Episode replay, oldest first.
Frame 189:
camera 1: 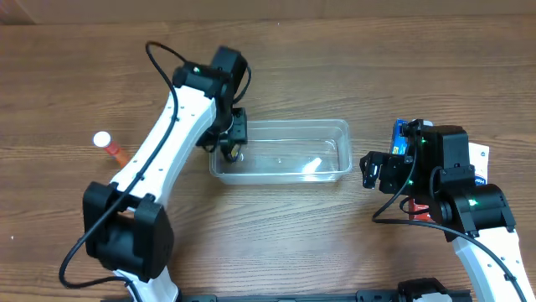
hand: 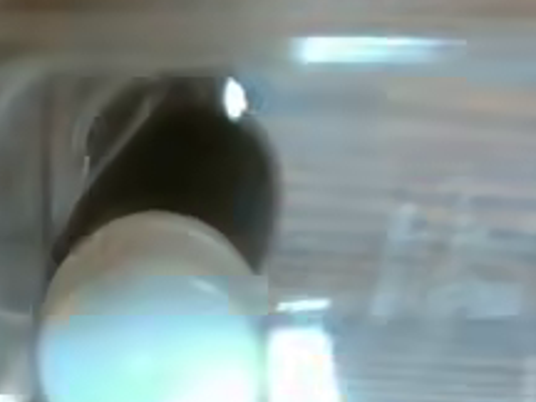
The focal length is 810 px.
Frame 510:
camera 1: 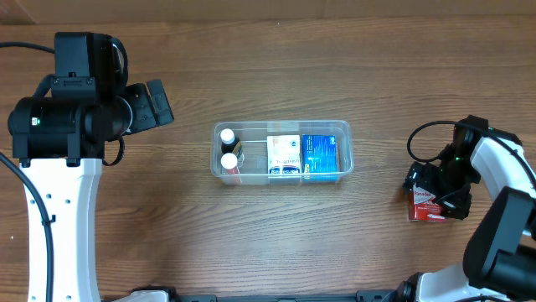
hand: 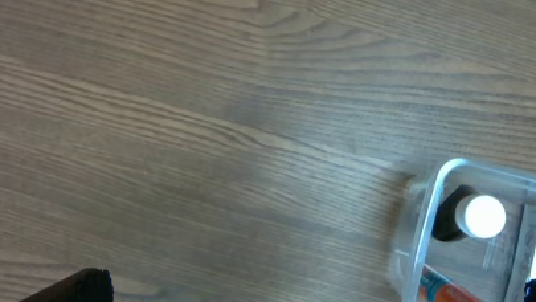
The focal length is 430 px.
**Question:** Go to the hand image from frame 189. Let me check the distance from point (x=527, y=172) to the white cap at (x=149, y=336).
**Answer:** The distance separating point (x=527, y=172) and the white cap at (x=149, y=336) is roughly 15.3 cm.

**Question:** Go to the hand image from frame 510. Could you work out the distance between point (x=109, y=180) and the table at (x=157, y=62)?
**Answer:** Straight-line distance, point (x=109, y=180) to the table at (x=157, y=62): 11.7 cm.

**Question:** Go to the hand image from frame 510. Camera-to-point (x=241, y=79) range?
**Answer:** The camera sees point (x=241, y=79) at a depth of 41.2 cm.

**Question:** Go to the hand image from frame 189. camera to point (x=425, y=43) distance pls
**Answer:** The distance from the camera to point (x=425, y=43) is 21.1 cm.

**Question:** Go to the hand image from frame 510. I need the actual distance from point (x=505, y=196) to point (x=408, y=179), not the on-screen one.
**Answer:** A straight line from point (x=505, y=196) to point (x=408, y=179) would be 9.9 cm long.

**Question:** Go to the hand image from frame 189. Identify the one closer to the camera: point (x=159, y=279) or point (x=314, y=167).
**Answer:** Between point (x=159, y=279) and point (x=314, y=167), the one closer to the camera is point (x=159, y=279).

